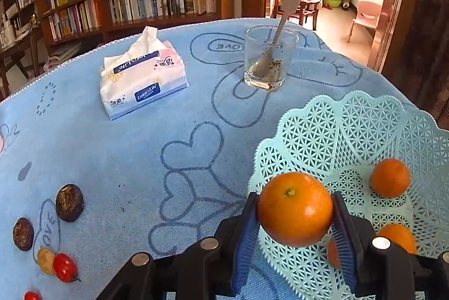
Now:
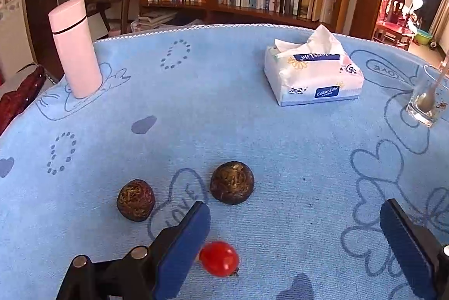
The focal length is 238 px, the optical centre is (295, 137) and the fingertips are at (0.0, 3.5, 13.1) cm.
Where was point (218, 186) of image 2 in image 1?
[58, 208]
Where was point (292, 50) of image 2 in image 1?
[113, 63]
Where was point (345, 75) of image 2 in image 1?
[161, 69]
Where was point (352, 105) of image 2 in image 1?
[179, 95]
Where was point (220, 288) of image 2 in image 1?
[73, 293]
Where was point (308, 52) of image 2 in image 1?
[127, 60]
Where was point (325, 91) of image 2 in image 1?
[145, 93]
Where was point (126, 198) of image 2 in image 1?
[15, 234]
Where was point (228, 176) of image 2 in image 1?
[60, 198]
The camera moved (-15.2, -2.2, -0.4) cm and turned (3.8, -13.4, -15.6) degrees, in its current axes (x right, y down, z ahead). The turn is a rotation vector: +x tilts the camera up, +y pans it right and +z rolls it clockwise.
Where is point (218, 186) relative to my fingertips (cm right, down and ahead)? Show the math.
Same point in image 1: (58, 208)
Lens distortion: too large to triangulate
Depth ≈ 19.9 cm
Right of the camera ≈ -6.8 cm
Down from the camera ≈ 4.3 cm
From the fingertips = (right, down, depth) - fingertips = (-6.8, 4.3, 19.9) - (0.0, 3.5, 13.1) = (-6.8, 0.8, 6.8) cm
Would closing now pinch that exact spot? no
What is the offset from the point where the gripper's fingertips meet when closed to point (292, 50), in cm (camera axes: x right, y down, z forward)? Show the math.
Same point in image 1: (113, 63)
Lens distortion: too large to triangulate
Depth ≈ 30.8 cm
Right of the camera ≈ -0.3 cm
Down from the camera ≈ -11.9 cm
From the fingertips = (right, down, depth) - fingertips = (-0.3, -11.9, 30.8) - (0.0, 3.5, 13.1) = (-0.3, -15.4, 17.7) cm
Would closing now pinch that exact spot? no
